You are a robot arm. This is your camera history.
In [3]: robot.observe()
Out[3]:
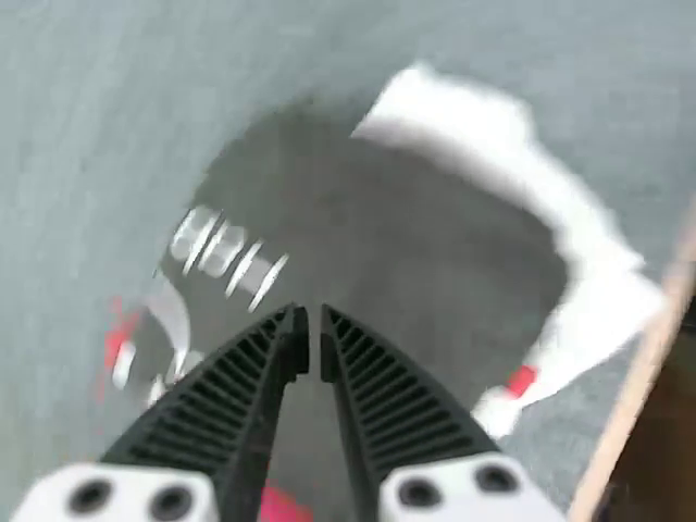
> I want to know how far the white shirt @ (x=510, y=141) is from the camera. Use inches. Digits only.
9.2
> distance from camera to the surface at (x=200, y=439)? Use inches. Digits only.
3.5
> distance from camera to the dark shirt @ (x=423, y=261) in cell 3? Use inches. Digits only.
9.3
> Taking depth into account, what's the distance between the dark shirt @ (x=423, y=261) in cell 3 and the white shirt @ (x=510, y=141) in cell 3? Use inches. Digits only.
2.7
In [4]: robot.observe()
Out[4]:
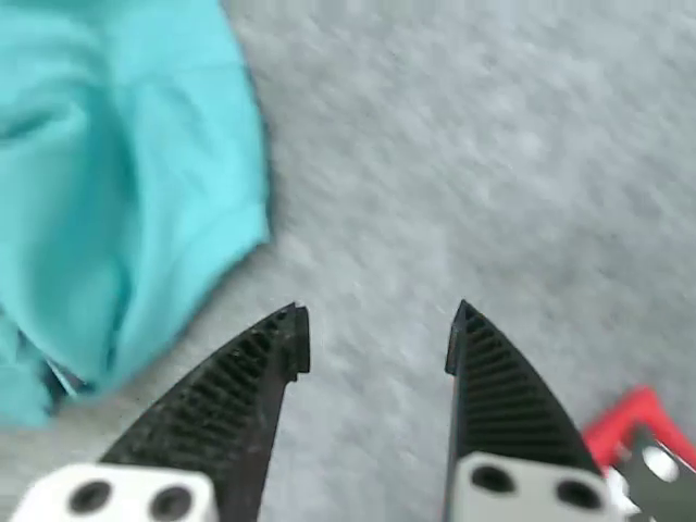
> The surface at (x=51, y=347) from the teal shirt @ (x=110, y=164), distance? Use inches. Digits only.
3.2
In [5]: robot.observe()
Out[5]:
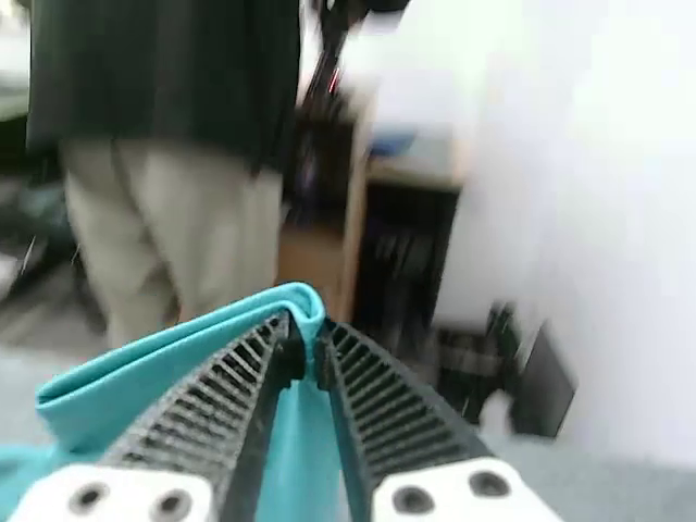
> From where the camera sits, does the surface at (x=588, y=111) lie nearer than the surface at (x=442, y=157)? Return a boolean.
True
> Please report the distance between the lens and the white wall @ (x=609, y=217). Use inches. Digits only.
38.5
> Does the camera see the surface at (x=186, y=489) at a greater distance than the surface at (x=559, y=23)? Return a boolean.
False
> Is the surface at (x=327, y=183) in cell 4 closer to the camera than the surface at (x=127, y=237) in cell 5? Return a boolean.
True
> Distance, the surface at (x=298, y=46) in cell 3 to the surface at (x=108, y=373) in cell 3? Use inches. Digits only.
7.9
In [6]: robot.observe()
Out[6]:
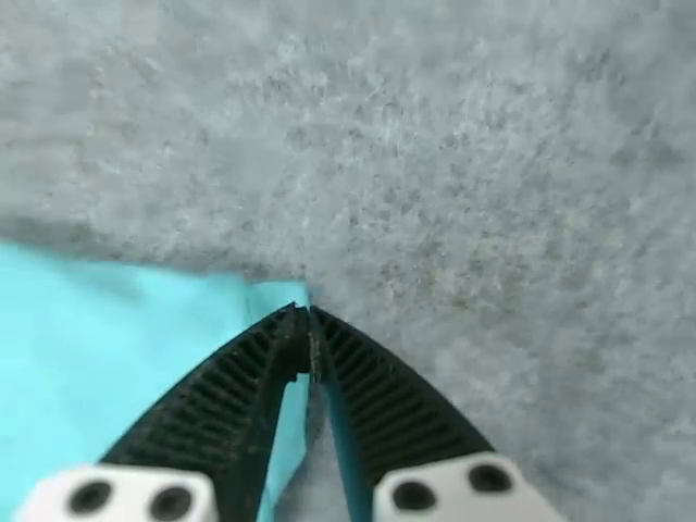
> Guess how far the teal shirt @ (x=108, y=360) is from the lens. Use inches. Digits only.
5.6
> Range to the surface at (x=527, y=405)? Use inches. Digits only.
6.0
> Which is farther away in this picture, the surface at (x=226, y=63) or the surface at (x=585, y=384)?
surface at (x=585, y=384)
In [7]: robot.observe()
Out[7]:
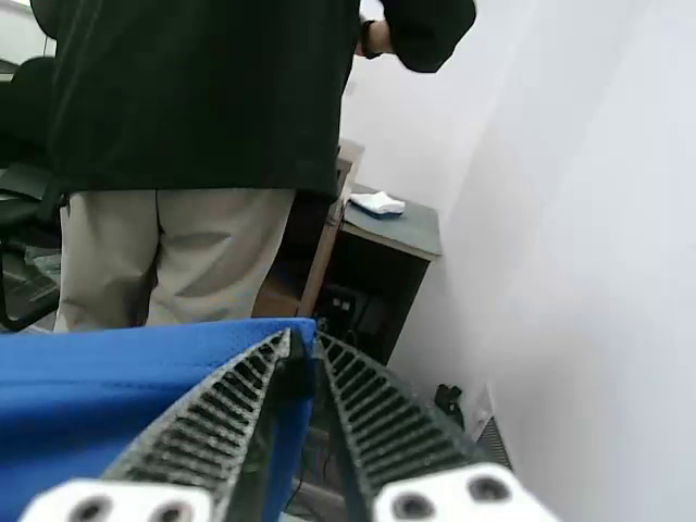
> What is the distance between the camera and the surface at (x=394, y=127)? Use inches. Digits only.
59.5
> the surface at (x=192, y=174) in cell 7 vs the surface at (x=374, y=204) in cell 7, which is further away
surface at (x=374, y=204) in cell 7
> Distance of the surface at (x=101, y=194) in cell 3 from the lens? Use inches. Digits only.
10.8
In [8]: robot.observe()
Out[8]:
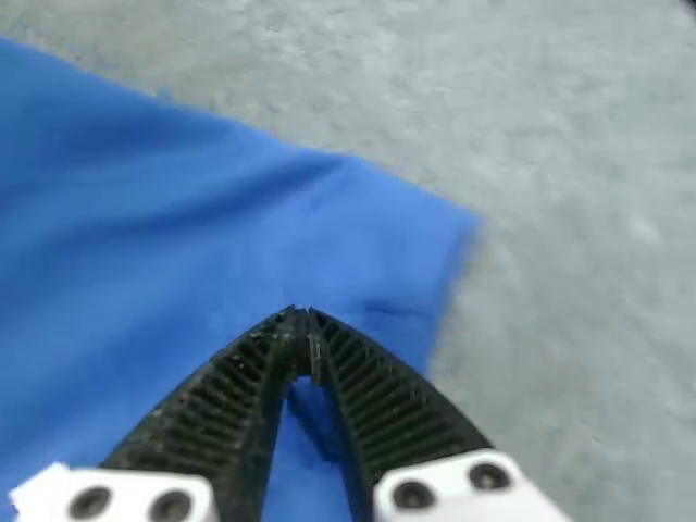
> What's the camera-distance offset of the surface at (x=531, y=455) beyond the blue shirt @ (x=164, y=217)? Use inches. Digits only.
1.4
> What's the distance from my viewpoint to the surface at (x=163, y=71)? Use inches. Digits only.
7.4
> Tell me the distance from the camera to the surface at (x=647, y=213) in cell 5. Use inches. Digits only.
33.9
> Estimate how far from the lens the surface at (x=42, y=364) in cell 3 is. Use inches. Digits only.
10.8
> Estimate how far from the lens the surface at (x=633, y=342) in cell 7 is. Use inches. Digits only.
31.3
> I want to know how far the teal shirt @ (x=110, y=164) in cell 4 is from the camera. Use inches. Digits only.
8.4
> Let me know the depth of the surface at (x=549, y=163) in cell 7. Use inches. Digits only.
45.7
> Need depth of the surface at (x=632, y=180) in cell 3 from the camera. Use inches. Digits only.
9.0
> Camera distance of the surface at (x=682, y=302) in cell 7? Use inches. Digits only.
28.4
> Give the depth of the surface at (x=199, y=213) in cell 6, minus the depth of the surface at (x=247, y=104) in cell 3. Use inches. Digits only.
-4.9
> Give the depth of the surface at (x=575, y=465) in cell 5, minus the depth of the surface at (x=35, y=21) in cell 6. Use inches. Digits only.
15.1
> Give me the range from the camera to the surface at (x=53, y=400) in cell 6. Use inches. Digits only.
5.7
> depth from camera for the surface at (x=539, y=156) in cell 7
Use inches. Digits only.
47.6
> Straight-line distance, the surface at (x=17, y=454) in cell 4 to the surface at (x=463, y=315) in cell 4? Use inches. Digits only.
9.1
